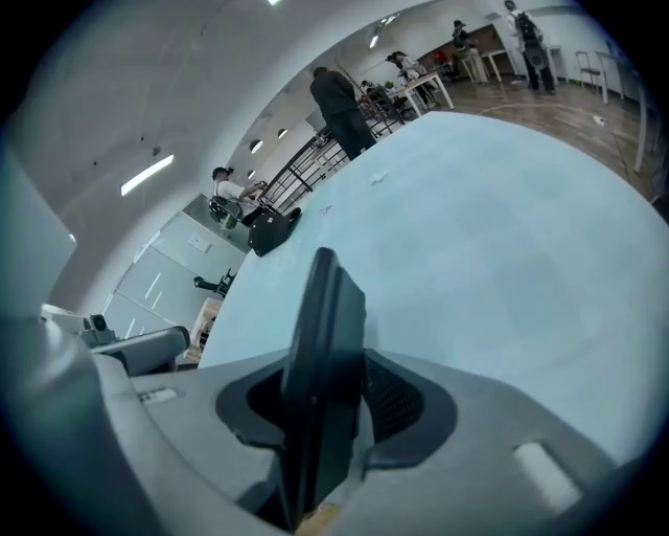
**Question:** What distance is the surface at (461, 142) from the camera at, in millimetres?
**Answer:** Roughly 185 mm

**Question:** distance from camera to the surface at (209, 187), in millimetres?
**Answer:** Roughly 3186 mm

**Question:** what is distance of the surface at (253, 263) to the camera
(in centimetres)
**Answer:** Roughly 66.2 cm

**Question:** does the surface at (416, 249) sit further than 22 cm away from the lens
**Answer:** No

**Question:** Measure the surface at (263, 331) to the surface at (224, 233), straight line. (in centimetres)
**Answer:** Roughly 414.8 cm

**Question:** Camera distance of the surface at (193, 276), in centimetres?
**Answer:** Roughly 241.4 cm

